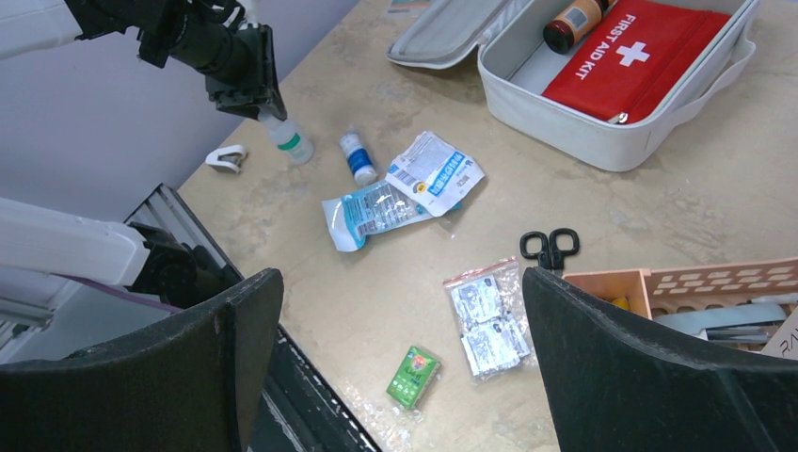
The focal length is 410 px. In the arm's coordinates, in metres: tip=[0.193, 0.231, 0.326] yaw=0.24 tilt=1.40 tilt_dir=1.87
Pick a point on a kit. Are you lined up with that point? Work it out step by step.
Kit: pixel (583, 132)
Going straight down, the gripper lands at: (514, 386)
Offset right in the picture: about 0.112 m
Offset up in the picture: about 0.242 m
Picture right, in the arm's axes = (cos(yaw), sin(yaw)) = (cos(0.24), sin(0.24)) = (0.971, 0.238)
Picture up, in the arm's axes = (-sin(yaw), cos(yaw)) = (-0.238, 0.971)
Move = offset right * picture right + offset up * picture up = 0.112 * (0.971, 0.238) + 0.242 * (-0.238, 0.971) = (0.051, 0.262) m
Target = tip + move = (0.193, 0.231) + (0.051, 0.262) = (0.244, 0.493) m
Length of the move = sqrt(0.051^2 + 0.262^2) = 0.267 m
Lined up (within 0.02 m)? 0.267 >= 0.02, so no
